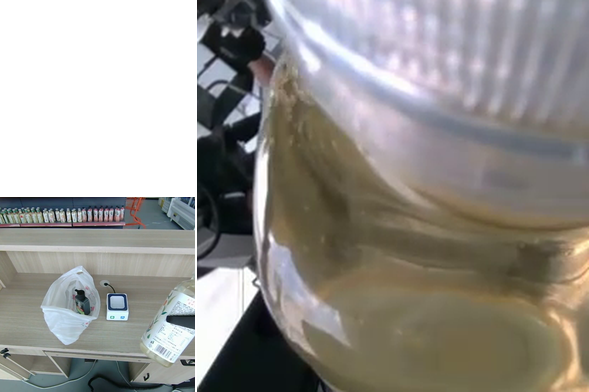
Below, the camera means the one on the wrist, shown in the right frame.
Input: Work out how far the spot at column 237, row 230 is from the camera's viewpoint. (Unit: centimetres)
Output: 47.6
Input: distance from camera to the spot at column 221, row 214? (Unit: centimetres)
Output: 46.9
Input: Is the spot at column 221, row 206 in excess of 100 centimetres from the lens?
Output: no
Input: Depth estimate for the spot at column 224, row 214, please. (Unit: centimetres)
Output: 47.0
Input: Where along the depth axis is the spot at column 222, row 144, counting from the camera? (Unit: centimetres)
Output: 47.1
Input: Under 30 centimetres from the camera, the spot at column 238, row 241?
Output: no
